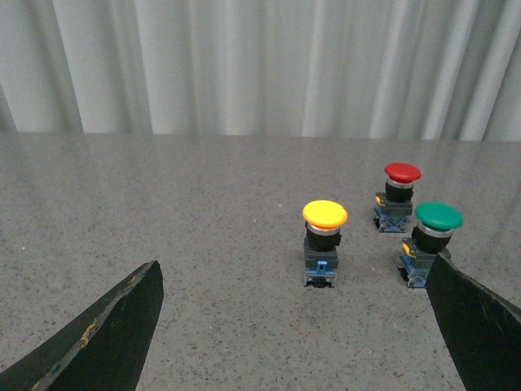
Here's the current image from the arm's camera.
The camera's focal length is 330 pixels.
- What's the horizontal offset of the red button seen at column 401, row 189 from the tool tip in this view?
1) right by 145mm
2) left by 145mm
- 1) right by 145mm
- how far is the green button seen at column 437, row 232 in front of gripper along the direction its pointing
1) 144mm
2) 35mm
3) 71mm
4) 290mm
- 1) 144mm
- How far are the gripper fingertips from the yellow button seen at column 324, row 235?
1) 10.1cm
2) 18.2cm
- 2) 18.2cm
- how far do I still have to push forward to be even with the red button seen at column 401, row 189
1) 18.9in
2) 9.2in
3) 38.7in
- 2) 9.2in
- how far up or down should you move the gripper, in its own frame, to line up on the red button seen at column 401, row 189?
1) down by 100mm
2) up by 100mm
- 1) down by 100mm
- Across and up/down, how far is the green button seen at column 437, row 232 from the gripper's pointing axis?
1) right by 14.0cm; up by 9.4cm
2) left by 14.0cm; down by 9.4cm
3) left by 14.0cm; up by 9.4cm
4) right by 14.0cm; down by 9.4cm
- 4) right by 14.0cm; down by 9.4cm
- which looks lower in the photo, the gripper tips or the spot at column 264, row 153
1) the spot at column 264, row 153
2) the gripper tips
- 2) the gripper tips
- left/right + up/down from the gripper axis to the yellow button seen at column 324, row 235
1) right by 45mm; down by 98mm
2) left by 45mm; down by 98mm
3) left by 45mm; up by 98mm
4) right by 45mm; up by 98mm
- 1) right by 45mm; down by 98mm
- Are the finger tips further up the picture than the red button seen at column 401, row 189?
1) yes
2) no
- 2) no
